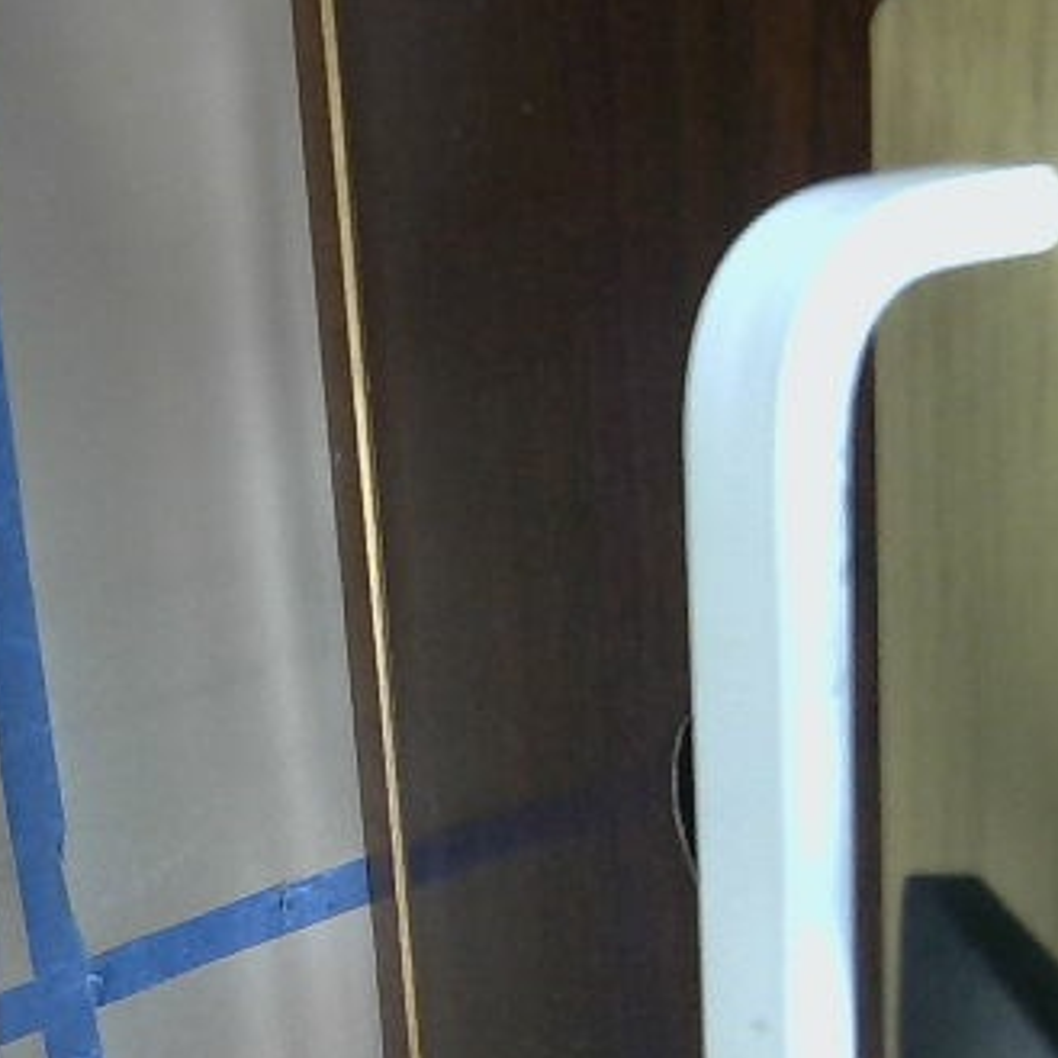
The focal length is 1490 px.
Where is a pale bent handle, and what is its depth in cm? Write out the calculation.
Pixel: (779, 667)
Edges: (704, 1057), (905, 172)
Span in pixels = √((905 − 704)² + (1057 − 172)²) = 908 px
True span ≈ 8.3 cm
Depth = focal length × true span ÷ span in pixels = 1490 × 8.3 ÷ 908 = 13.6 cm
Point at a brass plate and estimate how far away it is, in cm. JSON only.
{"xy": [1017, 442], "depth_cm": 13.5}
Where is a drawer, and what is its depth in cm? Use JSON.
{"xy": [574, 249], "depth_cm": 20.5}
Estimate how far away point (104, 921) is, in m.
0.275
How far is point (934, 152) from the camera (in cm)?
14.0
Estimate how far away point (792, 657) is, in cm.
12.4
